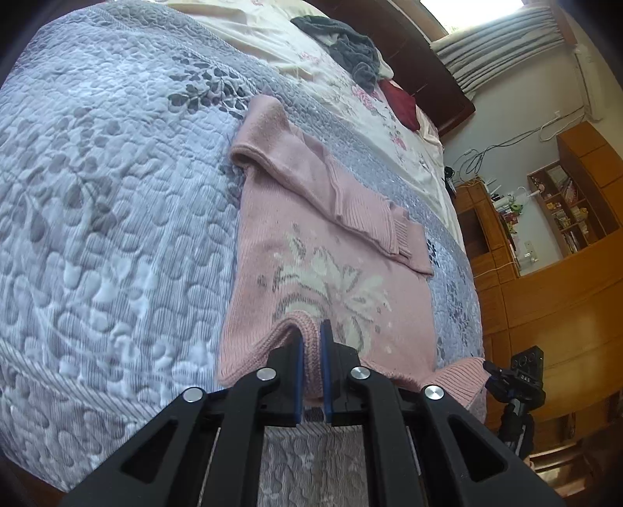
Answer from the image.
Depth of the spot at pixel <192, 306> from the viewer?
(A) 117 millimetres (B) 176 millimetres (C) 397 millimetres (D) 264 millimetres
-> B
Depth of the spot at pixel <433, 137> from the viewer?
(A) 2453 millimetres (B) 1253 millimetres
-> B
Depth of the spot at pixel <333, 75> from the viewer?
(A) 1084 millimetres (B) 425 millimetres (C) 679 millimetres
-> C
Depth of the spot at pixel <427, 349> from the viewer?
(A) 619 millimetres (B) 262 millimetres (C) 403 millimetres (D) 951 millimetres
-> C
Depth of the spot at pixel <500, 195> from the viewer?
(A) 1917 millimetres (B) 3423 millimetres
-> A
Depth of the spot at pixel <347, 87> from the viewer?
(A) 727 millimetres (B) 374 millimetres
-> A
